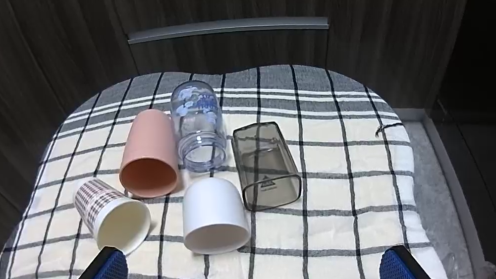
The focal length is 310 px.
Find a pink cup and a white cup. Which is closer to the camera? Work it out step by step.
Pink cup: at (148, 173), depth: about 39.2 cm
White cup: at (214, 215), depth: about 29.2 cm
Compare the depths: 29.2 < 39.2
Closer: white cup
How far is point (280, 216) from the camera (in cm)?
35.9
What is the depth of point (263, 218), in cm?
35.8
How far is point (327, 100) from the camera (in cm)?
47.7
